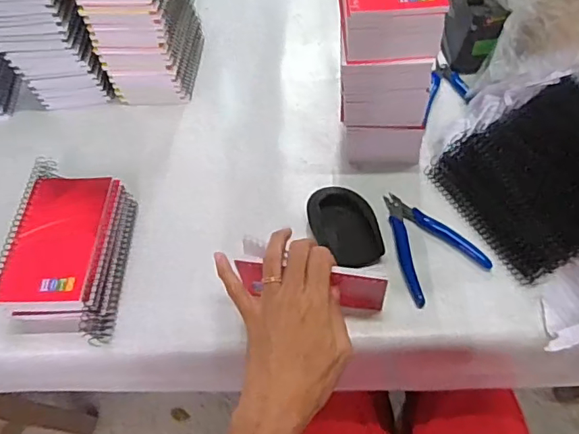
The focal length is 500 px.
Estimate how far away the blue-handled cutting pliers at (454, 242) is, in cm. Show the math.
Edge pixels: (384, 197), (491, 269)
Real size parallel to the image plane ~ 13.5 cm
Size in pixels = sqrt((491 - 384)**2 + (269 - 197)**2) = 129 px
Distance = focal length * real size / size in pixels = 500 * 13.5 / 129 = 52.3 cm
